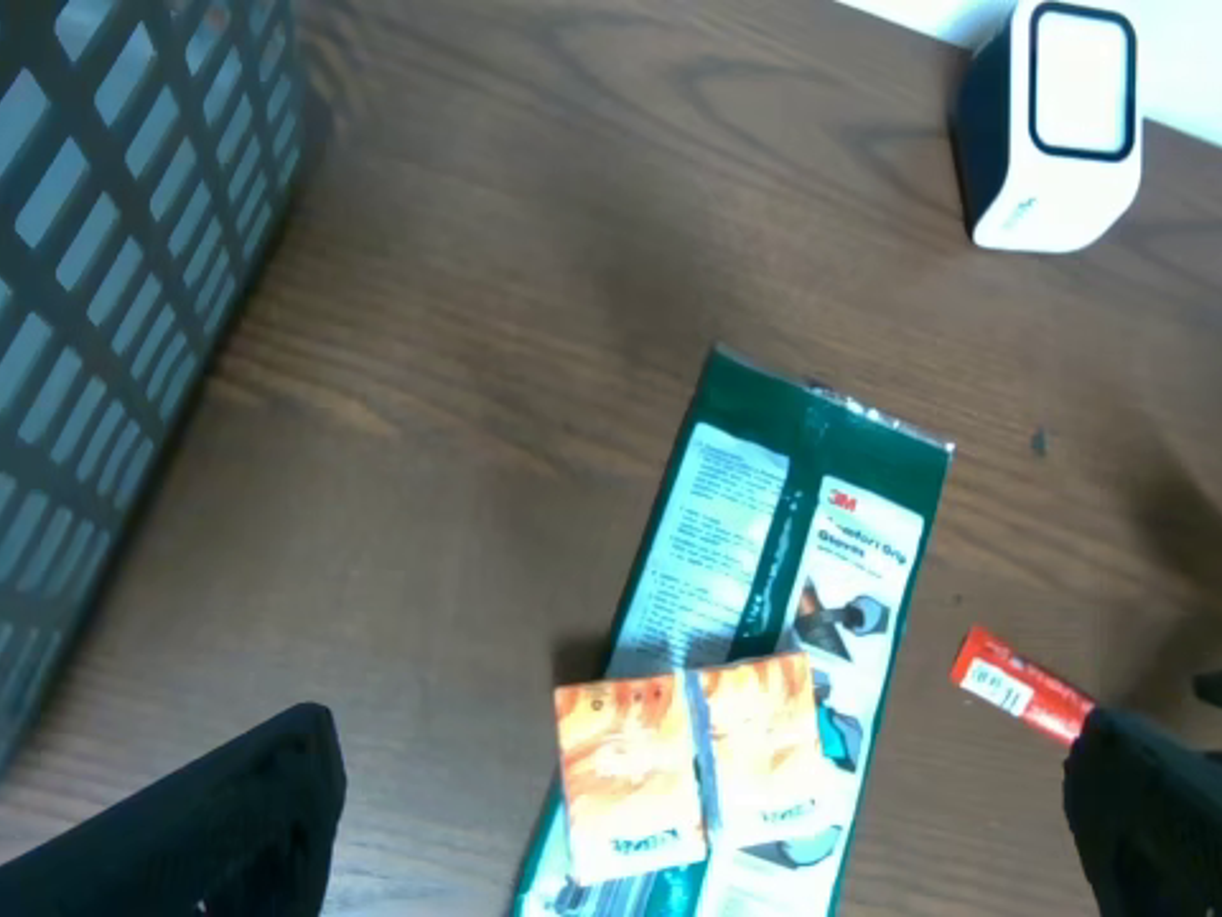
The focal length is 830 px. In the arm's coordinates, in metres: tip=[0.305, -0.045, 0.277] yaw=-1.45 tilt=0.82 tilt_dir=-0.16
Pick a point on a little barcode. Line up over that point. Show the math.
Little barcode: at (994, 686)
Going straight down, the gripper lands at: (506, 738)
Error right in the picture ~ 0.243 m
Error up in the picture ~ 0.028 m
Picture right, in the arm's axes = (cos(yaw), sin(yaw)) = (cos(-1.45), sin(-1.45)) = (0.121, -0.993)
Picture up, in the arm's axes = (-sin(yaw), cos(yaw)) = (0.993, 0.121)
Move = error right * picture right + error up * picture up = 0.243 * (0.121, -0.993) + 0.028 * (0.993, 0.121) = (0.057, -0.238) m
Target = tip + move = (0.305, -0.045) + (0.057, -0.238) = (0.362, -0.283) m
Distance to move = sqrt(0.057**2 + (-0.238)**2) = 0.245 m
Lined up before moving (within 0.02 m)? 0.245 >= 0.02, so no
